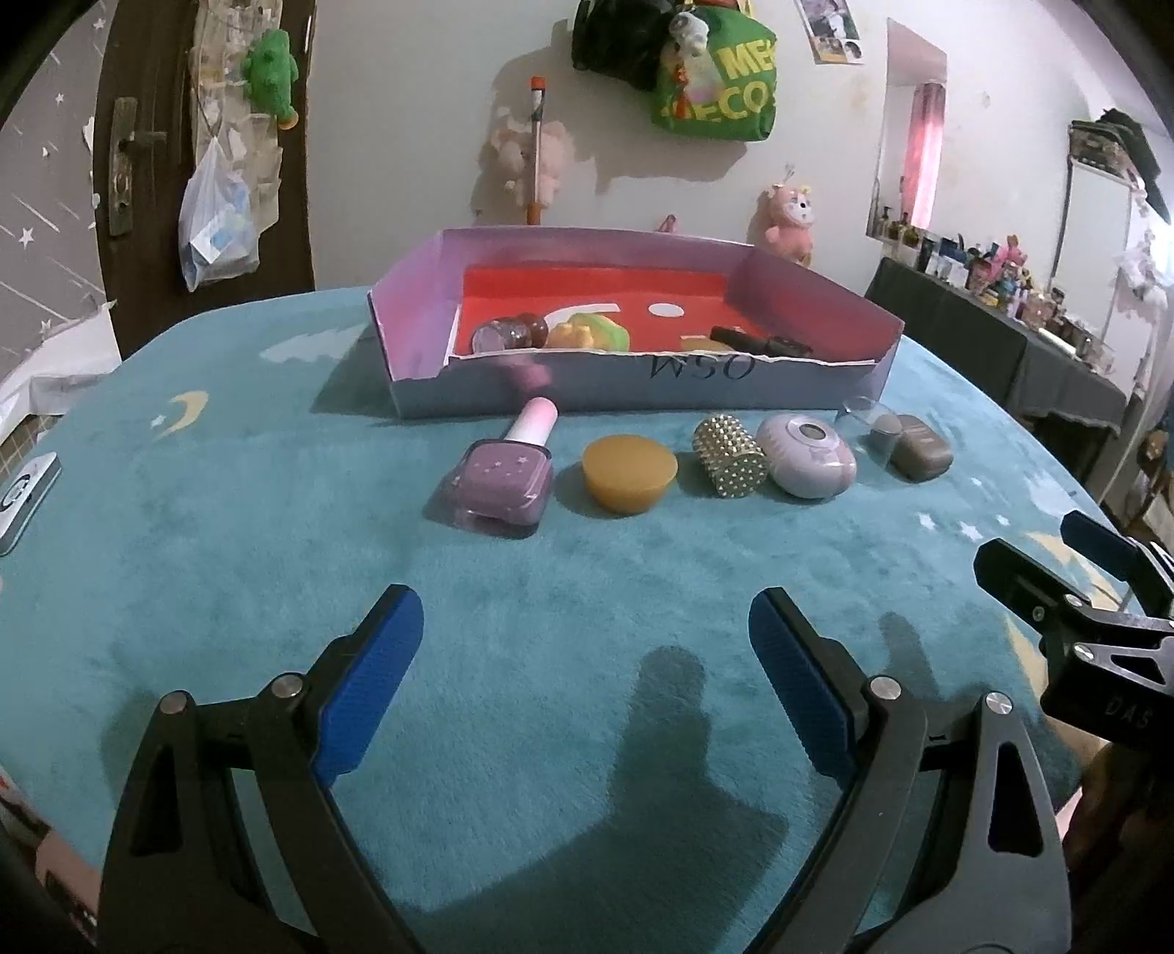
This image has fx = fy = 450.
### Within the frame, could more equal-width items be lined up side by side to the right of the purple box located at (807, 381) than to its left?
no

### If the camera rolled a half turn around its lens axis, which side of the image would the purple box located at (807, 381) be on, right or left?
left

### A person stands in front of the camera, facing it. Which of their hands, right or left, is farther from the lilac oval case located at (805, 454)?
right

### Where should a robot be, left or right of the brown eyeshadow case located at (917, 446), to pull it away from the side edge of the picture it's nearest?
left

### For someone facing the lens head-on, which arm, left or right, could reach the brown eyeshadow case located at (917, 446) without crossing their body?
left

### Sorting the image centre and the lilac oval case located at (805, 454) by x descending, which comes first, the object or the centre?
the object

